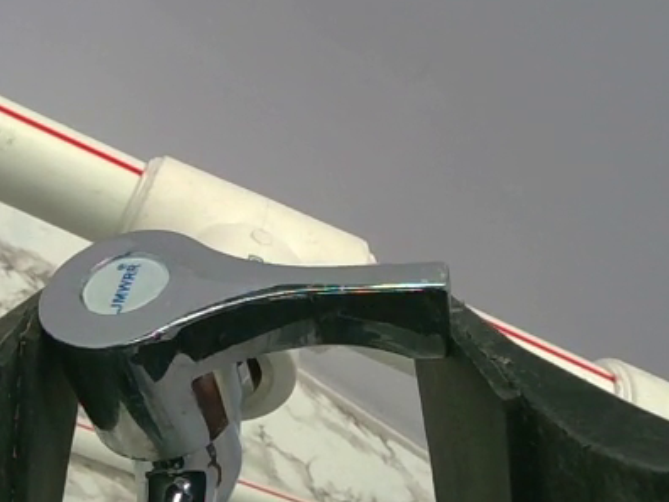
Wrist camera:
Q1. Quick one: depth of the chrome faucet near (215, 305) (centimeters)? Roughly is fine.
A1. Its depth is about 11 centimeters.

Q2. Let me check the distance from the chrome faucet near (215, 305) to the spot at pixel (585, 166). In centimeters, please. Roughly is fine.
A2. I'd say 50 centimeters.

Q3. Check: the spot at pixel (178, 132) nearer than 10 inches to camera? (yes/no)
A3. no

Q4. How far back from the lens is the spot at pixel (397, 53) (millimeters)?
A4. 559 millimeters or so.

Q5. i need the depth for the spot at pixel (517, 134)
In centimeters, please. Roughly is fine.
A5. Estimated at 57 centimeters.

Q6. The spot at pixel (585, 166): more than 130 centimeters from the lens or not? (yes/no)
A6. no

